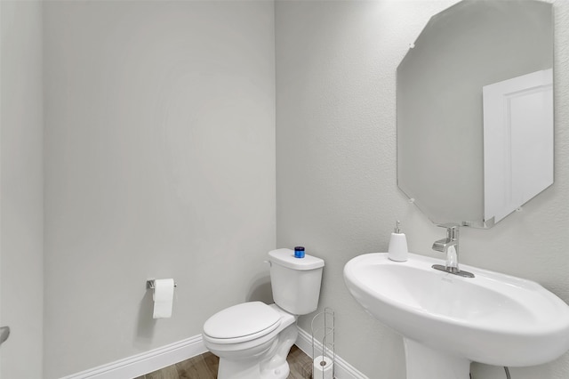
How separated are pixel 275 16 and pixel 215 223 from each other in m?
1.70

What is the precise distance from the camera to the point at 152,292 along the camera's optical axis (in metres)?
1.63

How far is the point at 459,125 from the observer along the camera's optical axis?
1053 mm

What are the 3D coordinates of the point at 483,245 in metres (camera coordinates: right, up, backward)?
(0.73, -0.20, -0.97)

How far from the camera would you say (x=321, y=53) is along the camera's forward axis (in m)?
1.66

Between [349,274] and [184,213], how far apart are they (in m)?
1.20

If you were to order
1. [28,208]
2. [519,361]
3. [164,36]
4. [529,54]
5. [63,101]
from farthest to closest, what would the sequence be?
1. [164,36]
2. [63,101]
3. [28,208]
4. [529,54]
5. [519,361]

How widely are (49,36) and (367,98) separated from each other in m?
1.68

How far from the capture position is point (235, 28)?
1925 millimetres

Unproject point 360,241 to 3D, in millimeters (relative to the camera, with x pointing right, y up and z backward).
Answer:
(408, -279, -1411)

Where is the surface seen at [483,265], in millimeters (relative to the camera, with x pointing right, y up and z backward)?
(732, -280, -969)

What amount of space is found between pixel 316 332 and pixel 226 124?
1538mm

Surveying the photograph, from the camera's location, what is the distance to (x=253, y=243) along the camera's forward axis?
2.01 meters

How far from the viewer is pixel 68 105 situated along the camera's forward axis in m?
1.42

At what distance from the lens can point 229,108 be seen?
191 centimetres

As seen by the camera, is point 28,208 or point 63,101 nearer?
point 28,208

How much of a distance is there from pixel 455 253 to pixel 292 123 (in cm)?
133

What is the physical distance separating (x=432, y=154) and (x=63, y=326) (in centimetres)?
205

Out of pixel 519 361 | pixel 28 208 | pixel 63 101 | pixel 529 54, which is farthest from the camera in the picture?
pixel 63 101

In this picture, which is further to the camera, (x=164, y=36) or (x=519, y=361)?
(x=164, y=36)

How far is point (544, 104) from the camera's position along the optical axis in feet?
2.76

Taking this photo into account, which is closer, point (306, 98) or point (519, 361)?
point (519, 361)

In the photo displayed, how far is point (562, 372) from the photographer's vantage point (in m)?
0.79
